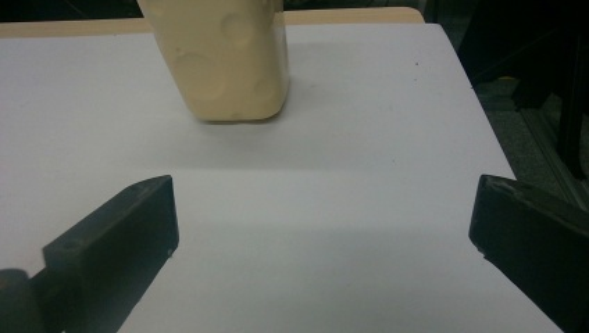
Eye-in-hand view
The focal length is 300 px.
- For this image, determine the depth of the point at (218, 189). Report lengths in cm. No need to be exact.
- 21 centimeters.
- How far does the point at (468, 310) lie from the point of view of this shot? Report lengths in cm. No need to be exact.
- 15 centimeters.
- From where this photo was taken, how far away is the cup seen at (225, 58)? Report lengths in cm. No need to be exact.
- 21 centimeters.
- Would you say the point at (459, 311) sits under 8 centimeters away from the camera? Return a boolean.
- False
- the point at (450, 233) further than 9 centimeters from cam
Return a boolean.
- True
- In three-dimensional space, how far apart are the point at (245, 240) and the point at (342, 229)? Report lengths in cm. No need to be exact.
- 6 centimeters.
